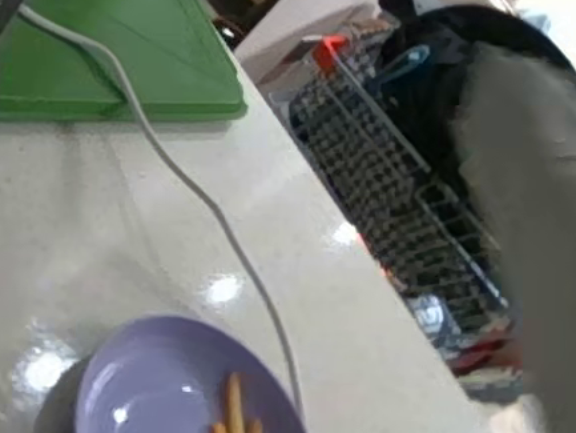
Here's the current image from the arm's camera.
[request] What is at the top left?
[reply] It is a green board.
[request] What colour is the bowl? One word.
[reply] Purple
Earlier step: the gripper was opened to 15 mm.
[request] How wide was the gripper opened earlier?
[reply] 15 mm
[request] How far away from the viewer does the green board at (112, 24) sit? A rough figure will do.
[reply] About 0.76 m
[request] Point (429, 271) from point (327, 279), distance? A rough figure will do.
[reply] About 0.48 m
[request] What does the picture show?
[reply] A pale countertop with a green board, a light-coloured cable and a bowl holding orange sticks, beside a cluttered area with a wire rack or basket.
